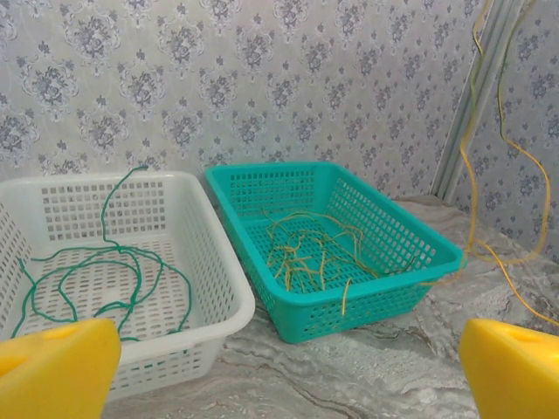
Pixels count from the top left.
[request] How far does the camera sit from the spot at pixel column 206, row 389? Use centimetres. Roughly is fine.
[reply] Around 34 centimetres
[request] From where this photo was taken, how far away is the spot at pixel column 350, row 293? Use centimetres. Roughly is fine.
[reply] Around 33 centimetres
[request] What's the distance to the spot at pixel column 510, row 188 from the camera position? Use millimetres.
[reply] Around 760 millimetres
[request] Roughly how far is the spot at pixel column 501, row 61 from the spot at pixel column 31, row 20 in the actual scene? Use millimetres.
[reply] Around 859 millimetres
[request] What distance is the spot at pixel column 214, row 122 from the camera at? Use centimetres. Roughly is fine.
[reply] Around 58 centimetres
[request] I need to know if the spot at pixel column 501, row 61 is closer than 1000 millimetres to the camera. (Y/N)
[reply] Y
